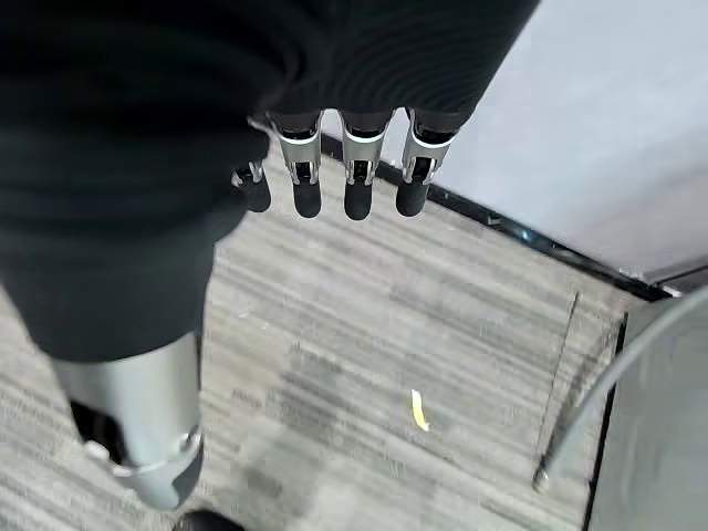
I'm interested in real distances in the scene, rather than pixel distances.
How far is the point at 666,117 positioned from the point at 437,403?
0.524m

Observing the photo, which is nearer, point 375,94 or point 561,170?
point 375,94

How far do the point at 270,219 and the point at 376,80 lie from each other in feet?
2.109

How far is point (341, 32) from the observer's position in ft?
0.200

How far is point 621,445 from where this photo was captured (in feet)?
1.851

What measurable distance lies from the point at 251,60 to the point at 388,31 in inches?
1.04

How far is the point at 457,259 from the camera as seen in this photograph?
2.345ft

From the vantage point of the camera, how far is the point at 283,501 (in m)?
0.568

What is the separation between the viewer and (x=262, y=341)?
2.072ft

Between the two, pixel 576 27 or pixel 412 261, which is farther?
pixel 412 261

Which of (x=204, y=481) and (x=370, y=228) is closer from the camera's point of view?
(x=204, y=481)

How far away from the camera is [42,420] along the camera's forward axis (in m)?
0.563

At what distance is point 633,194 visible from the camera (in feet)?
1.771

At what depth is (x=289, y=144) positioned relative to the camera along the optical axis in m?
0.134

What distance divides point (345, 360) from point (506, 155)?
444 mm

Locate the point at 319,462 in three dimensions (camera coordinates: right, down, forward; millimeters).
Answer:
(-27, 306, 589)

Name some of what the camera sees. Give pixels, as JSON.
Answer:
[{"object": "curved metal tube", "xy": [602, 388]}, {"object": "small yellow scrap", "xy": [418, 408]}]

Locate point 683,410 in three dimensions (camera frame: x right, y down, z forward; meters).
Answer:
(0.503, 0.187, 0.493)
